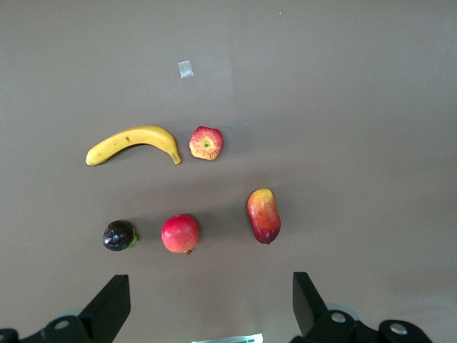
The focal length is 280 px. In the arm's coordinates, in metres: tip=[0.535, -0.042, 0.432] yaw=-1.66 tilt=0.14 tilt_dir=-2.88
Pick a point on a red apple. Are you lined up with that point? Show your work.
Red apple: at (207, 141)
Where the gripper would land: (215, 158)
Gap right in the picture ≈ -0.014 m
Gap up in the picture ≈ 0.044 m
Picture right, in the arm's axes = (cos(yaw), sin(yaw)) = (cos(-1.66), sin(-1.66)) = (-0.089, -0.996)
Picture up, in the arm's axes = (-sin(yaw), cos(yaw)) = (0.996, -0.089)
Move = gap right × picture right + gap up × picture up = -0.014 × (-0.089, -0.996) + 0.044 × (0.996, -0.089) = (0.045, 0.010) m
New position = tip + move = (0.535, -0.042) + (0.045, 0.010) = (0.580, -0.032) m
Length of the move = √(0.045² + 0.010²) = 0.046 m
Lined up (within 0.02 m)? 0.046 ≥ 0.02, so no
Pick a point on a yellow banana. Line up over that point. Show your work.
Yellow banana: at (151, 135)
Where the gripper would land: (215, 158)
Gap right in the picture ≈ -0.123 m
Gap up in the picture ≈ 0.055 m
Picture right, in the arm's axes = (cos(yaw), sin(yaw)) = (cos(-1.66), sin(-1.66)) = (-0.089, -0.996)
Picture up, in the arm's axes = (-sin(yaw), cos(yaw)) = (0.996, -0.089)
Move = gap right × picture right + gap up × picture up = -0.123 × (-0.089, -0.996) + 0.055 × (0.996, -0.089) = (0.066, 0.118) m
New position = tip + move = (0.535, -0.042) + (0.066, 0.118) = (0.601, 0.076) m
Length of the move = √(0.066² + 0.118²) = 0.135 m
Lined up already (within 0.02 m)? 0.135 ≥ 0.02, so no
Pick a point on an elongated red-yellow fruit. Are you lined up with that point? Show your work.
Elongated red-yellow fruit: at (262, 210)
Where the gripper would land: (215, 158)
Gap right in the picture ≈ 0.093 m
Gap up in the picture ≈ -0.102 m
Picture right, in the arm's axes = (cos(yaw), sin(yaw)) = (cos(-1.66), sin(-1.66)) = (-0.089, -0.996)
Picture up, in the arm's axes = (-sin(yaw), cos(yaw)) = (0.996, -0.089)
Move = gap right × picture right + gap up × picture up = 0.093 × (-0.089, -0.996) + (-0.102) × (0.996, -0.089) = (-0.110, -0.084) m
New position = tip + move = (0.535, -0.042) + (-0.110, -0.084) = (0.425, -0.126) m
Length of the move = √((-0.110)² + (-0.084)²) = 0.138 m
Lined up (within 0.02 m)? 0.138 ≥ 0.02, so no
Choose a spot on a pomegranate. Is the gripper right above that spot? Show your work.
Pomegranate: at (180, 230)
Where the gripper would land: (215, 158)
Gap right in the picture ≈ -0.075 m
Gap up in the picture ≈ -0.135 m
Picture right, in the arm's axes = (cos(yaw), sin(yaw)) = (cos(-1.66), sin(-1.66)) = (-0.089, -0.996)
Picture up, in the arm's axes = (-sin(yaw), cos(yaw)) = (0.996, -0.089)
Move = gap right × picture right + gap up × picture up = -0.075 × (-0.089, -0.996) + (-0.135) × (0.996, -0.089) = (-0.128, 0.087) m
New position = tip + move = (0.535, -0.042) + (-0.128, 0.087) = (0.407, 0.045) m
Length of the move = √((-0.128)² + 0.087²) = 0.155 m
Lined up (within 0.02 m)? 0.155 ≥ 0.02, so no
